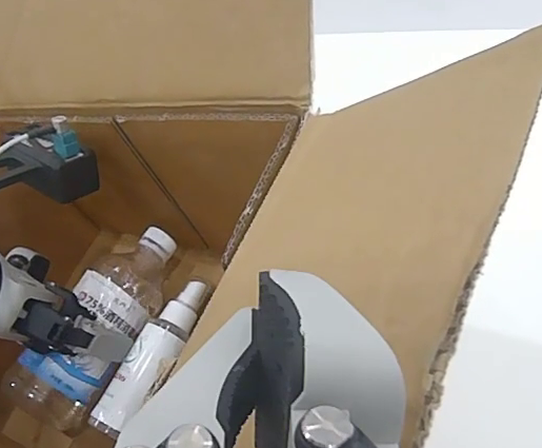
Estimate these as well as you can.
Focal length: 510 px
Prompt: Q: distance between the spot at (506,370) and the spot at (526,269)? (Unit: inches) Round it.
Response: 3

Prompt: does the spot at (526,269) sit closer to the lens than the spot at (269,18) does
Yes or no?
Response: No

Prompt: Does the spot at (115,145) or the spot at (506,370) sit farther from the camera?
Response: spot at (115,145)

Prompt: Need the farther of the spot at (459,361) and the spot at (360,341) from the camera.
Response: spot at (459,361)

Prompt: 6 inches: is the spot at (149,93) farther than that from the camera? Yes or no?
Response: Yes

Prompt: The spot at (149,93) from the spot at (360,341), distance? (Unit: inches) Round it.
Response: 10

